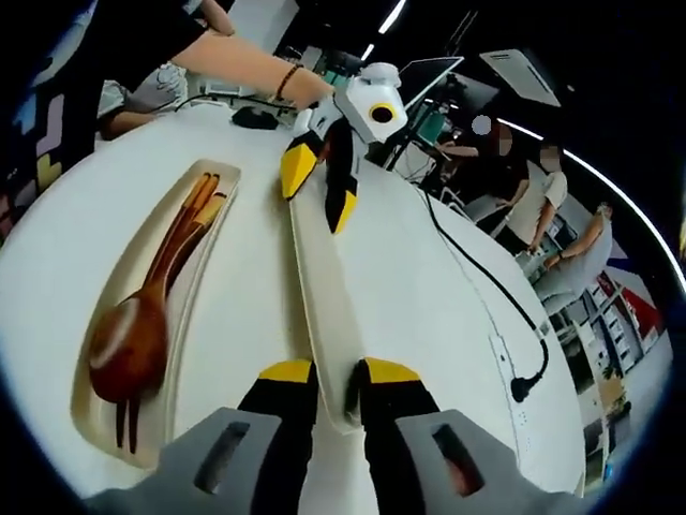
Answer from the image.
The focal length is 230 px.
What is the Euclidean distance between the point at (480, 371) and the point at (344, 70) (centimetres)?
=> About 409.1cm.
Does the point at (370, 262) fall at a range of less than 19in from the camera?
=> Yes.
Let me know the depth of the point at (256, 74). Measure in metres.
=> About 0.230m.
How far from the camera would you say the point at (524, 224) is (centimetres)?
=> About 120.8cm.
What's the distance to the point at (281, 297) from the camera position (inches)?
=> About 5.9in.
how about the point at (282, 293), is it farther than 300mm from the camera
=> No.
